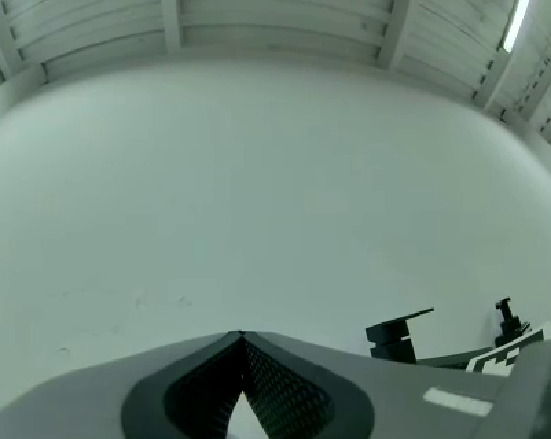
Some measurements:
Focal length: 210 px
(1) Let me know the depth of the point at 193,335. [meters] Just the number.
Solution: 0.247
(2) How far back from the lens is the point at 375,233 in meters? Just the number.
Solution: 0.408
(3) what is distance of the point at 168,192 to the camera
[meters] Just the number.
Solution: 0.388
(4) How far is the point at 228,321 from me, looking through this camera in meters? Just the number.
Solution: 0.268
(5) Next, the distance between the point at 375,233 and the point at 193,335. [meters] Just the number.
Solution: 0.378
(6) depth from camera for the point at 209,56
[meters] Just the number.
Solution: 1.116
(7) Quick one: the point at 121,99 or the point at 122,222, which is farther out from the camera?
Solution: point at 121,99
